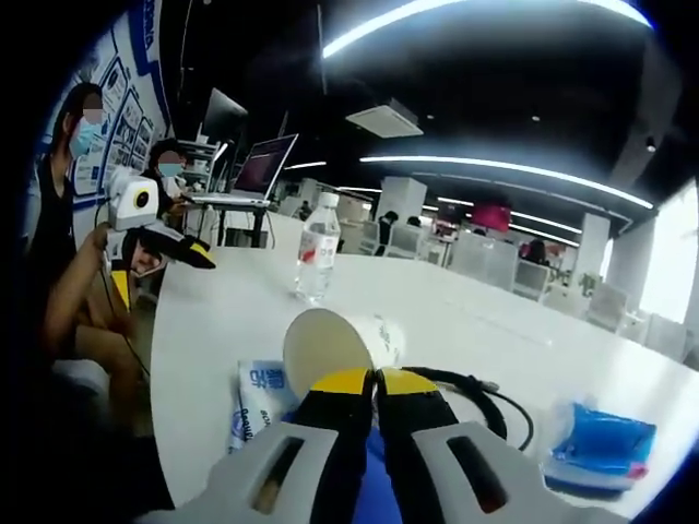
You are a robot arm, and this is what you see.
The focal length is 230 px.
In the real world, how long is the bottle? A rough figure will do.
Answer: 0.18 meters.
Work out how far the laptop is from the camera's viewpoint. A rough figure will do.
Answer: It's 0.71 meters away.
Grasp planning: width of the bottle? A rough figure will do.
Answer: roughly 0.06 meters
What's the range from the camera to the white strip located at (549, 174)? A rough figure will do.
Answer: 3.03 meters.
Please compute the straight-line distance between the paper cup located at (326, 343) and the white strip located at (549, 174). A rough figure will do.
Answer: About 4.65 meters apart.
